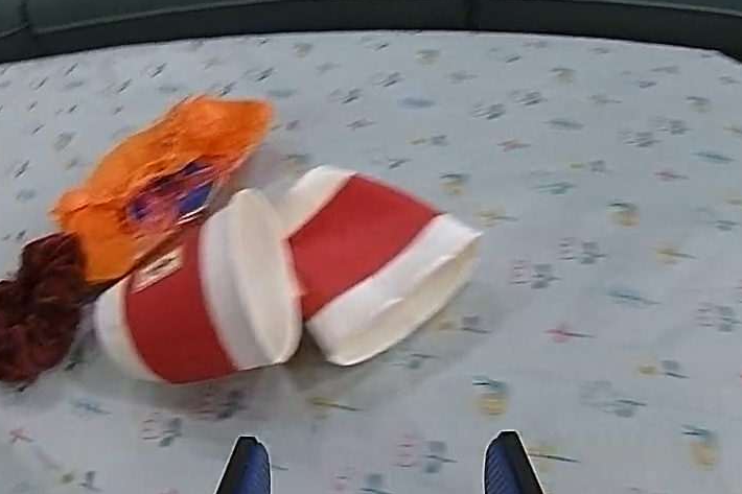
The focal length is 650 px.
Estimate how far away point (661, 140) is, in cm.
37.0
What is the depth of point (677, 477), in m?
0.245
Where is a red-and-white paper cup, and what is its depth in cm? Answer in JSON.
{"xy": [212, 307], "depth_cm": 26.0}
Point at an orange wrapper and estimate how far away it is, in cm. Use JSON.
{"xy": [160, 180], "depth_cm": 37.6}
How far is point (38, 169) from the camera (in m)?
0.420
